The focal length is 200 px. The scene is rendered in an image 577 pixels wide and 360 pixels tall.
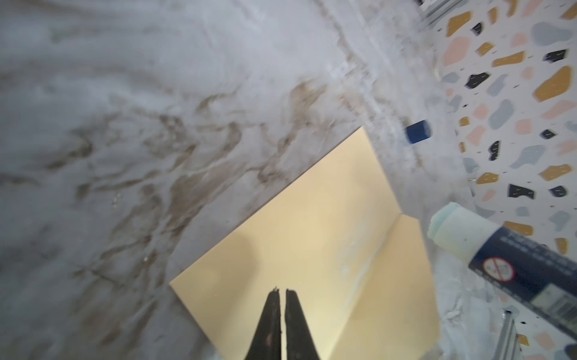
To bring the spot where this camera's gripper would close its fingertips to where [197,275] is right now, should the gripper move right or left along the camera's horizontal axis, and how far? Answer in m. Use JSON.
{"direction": "left", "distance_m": 0.044}

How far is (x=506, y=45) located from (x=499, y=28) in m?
0.041

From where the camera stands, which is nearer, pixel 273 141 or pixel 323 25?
pixel 273 141

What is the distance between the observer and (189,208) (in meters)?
0.107

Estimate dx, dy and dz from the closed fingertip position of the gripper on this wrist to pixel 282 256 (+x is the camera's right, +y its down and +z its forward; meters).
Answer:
(-0.001, -0.010, 0.039)

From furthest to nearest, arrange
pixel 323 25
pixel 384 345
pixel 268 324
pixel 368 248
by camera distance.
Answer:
pixel 323 25
pixel 368 248
pixel 384 345
pixel 268 324

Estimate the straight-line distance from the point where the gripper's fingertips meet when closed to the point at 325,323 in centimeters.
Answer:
6.8

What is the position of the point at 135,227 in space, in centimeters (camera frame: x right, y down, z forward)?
(-6.8, 1.6, 9.2)

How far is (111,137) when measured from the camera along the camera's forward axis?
93mm

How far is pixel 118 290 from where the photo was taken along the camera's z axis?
85mm

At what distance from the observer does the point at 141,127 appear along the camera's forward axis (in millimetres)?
101

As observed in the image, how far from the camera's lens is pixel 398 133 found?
0.914 ft

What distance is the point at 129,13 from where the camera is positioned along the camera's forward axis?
108mm

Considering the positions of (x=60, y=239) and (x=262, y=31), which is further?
(x=262, y=31)

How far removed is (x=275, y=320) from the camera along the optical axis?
7.4 centimetres

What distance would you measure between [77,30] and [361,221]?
0.217 meters

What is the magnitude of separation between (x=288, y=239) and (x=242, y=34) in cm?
14.4

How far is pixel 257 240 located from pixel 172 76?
0.102m

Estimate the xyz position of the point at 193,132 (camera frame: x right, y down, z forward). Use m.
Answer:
(-0.052, -0.031, 0.116)

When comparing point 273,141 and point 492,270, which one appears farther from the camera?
point 273,141

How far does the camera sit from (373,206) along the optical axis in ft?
0.685

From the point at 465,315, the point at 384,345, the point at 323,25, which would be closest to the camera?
the point at 384,345

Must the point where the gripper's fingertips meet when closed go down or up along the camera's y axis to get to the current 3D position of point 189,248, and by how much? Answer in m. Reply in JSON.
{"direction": "up", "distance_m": 0.023}

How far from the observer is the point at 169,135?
0.354ft

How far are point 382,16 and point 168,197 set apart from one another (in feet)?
1.360

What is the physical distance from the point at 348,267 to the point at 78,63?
0.658 ft

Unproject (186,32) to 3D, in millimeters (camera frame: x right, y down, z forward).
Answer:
(-61, -91, 125)
